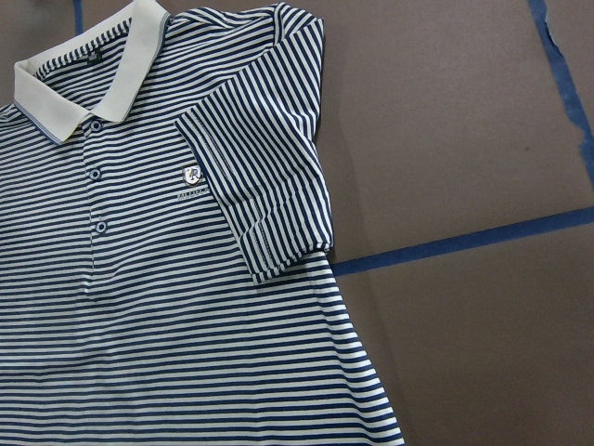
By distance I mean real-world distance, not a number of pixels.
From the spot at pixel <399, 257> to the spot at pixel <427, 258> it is 1.9 cm.
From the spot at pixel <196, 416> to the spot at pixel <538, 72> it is 34.9 cm.
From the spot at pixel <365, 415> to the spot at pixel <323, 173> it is 17.3 cm.
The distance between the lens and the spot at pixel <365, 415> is 27.6 cm.
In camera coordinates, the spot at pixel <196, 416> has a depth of 32.4 cm.
